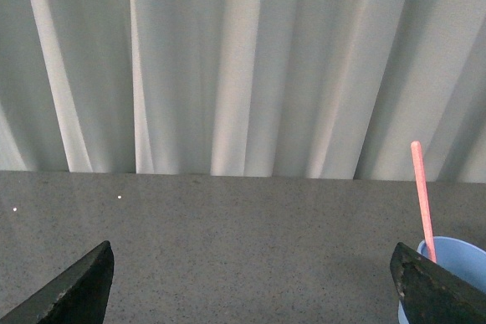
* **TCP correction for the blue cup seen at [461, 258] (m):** 0.252 to the right, then 0.176 down
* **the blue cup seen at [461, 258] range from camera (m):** 0.354
